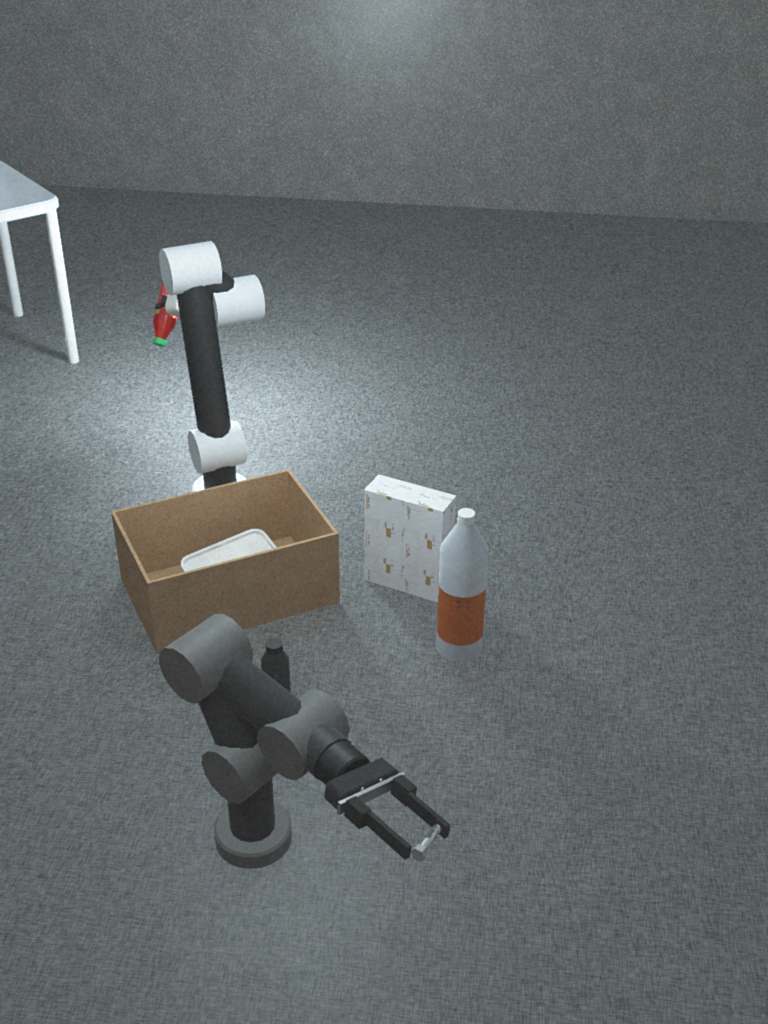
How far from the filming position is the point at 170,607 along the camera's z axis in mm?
2201

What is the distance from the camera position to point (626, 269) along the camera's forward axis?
3.83 meters

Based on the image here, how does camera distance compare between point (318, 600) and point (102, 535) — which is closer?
point (318, 600)

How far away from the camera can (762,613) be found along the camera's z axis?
236.0cm

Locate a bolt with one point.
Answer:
(422, 848)

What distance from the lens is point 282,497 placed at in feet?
8.21

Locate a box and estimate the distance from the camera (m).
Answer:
[405,535], 2.330 m

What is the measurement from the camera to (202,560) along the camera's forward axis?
240.4 cm

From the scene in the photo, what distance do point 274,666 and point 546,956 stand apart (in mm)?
681

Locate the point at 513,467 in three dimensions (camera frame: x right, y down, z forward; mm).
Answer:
(309, -106, 2814)

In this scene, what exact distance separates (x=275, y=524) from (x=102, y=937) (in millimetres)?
1019

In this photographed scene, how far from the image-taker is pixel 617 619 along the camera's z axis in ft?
7.68

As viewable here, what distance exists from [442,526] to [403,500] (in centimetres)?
9.1

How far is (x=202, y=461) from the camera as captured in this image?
2.56m

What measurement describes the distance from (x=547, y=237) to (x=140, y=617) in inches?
91.94

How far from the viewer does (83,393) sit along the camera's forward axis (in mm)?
3106

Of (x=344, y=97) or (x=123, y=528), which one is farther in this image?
(x=344, y=97)

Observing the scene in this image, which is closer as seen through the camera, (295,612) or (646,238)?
(295,612)

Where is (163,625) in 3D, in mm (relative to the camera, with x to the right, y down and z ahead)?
(-414, 213, 2215)
